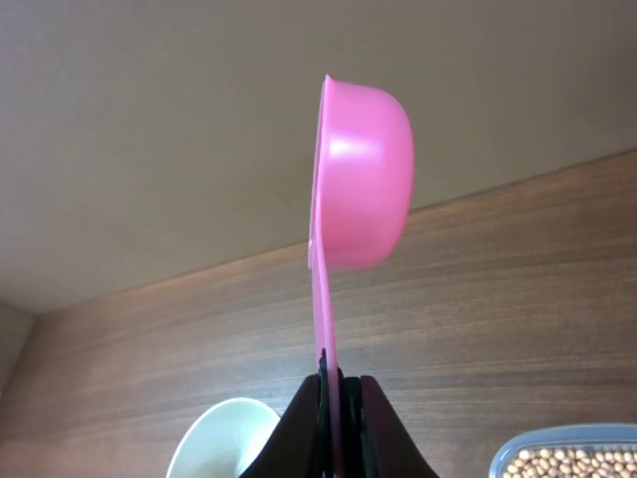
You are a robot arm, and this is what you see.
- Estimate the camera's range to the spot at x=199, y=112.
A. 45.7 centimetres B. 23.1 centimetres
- A
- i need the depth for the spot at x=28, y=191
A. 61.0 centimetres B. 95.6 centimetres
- A
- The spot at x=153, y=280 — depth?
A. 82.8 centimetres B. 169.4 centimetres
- A
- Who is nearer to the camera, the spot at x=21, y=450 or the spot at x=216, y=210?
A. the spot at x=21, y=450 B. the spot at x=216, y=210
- B
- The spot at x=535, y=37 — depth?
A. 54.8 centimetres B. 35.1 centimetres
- B
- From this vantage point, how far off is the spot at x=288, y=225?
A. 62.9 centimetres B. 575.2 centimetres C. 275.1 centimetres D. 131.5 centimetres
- A
